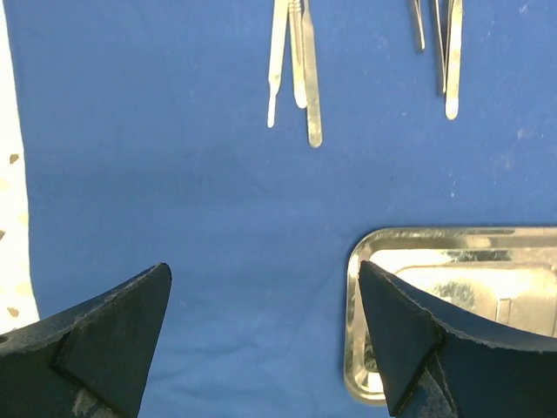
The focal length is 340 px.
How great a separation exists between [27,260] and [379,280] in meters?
0.290

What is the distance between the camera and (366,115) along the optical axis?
275 millimetres

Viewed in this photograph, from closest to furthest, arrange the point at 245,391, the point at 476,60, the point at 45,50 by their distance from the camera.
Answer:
1. the point at 45,50
2. the point at 476,60
3. the point at 245,391

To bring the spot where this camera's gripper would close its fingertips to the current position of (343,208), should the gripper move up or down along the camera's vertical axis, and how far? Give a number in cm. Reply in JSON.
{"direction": "up", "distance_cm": 2.7}

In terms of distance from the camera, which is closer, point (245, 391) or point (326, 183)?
point (326, 183)

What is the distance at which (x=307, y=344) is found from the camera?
30.6 centimetres

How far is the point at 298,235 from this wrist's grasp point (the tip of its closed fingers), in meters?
0.142

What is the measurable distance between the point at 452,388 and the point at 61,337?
0.282 ft

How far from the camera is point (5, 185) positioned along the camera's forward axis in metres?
0.265

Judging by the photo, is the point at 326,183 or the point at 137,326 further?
the point at 326,183

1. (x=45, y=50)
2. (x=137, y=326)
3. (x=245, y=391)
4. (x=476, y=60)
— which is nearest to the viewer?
(x=137, y=326)

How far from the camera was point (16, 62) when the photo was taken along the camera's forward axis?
0.824ft

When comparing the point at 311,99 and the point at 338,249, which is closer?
the point at 311,99

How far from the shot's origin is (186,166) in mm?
272

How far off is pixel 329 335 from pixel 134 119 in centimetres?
24.6

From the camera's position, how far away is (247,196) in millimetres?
280

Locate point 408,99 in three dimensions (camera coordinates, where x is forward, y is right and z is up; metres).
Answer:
(0.275, 0.102, 0.091)

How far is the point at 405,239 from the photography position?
293 millimetres

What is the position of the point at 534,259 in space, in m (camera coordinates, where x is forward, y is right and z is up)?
(0.308, 0.230, -0.044)

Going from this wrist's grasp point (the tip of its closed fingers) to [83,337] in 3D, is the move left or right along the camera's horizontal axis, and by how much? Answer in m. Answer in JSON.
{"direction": "left", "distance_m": 0.040}

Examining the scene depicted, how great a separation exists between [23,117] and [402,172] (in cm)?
30.3

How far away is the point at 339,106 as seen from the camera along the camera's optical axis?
0.273 meters

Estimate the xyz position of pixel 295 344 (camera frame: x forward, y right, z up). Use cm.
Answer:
(30.5, 1.0, -12.0)

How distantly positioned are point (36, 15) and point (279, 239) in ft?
0.814

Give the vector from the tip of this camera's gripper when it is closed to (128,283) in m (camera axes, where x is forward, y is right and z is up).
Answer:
(-0.033, -0.045, 0.000)

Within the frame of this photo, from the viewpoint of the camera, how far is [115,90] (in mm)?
259

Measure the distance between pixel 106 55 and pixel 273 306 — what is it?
0.242m
